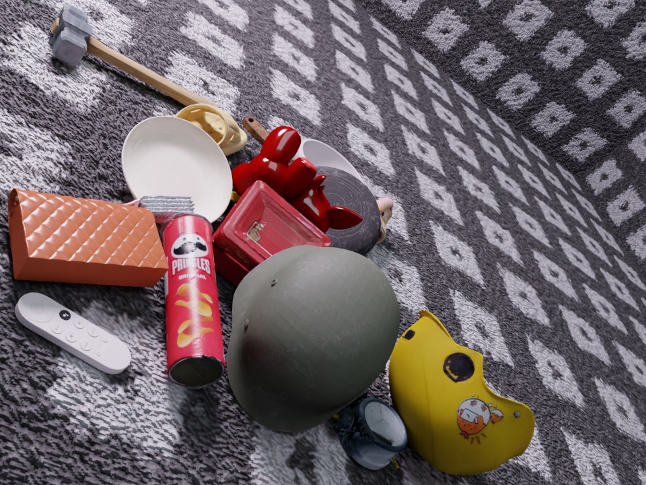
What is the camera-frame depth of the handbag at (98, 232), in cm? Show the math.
Edges: (9, 234), (161, 243)
Physical span parallel to the image plane ≈ 18.4 cm
Span in pixels = sqrt((161 - 9)^2 + (243 - 234)^2) = 152 px
Focal length ≈ 620 px
Distance from the camera = focal length * physical span / span in pixels = 620 * 18.4 / 152 = 75.1 cm
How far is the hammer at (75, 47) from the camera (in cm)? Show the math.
Edges: (68, 4), (212, 105)
Physical span parallel to the image plane ≈ 31.6 cm
Span in pixels = sqrt((212 - 68)^2 + (105 - 4)^2) = 176 px
Distance from the camera = focal length * physical span / span in pixels = 620 * 31.6 / 176 = 111.3 cm
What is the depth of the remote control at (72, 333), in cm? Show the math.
Edges: (18, 301), (128, 365)
Physical span parallel to the image plane ≈ 14.0 cm
Span in pixels = sqrt((128 - 18)^2 + (365 - 301)^2) = 127 px
Distance from the camera = focal length * physical span / span in pixels = 620 * 14.0 / 127 = 68.3 cm
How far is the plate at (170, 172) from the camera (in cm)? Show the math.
Edges: (122, 146), (232, 182)
Physical span parallel to the image plane ≈ 17.6 cm
Span in pixels = sqrt((232 - 122)^2 + (182 - 146)^2) = 116 px
Distance from the camera = focal length * physical span / span in pixels = 620 * 17.6 / 116 = 94.1 cm
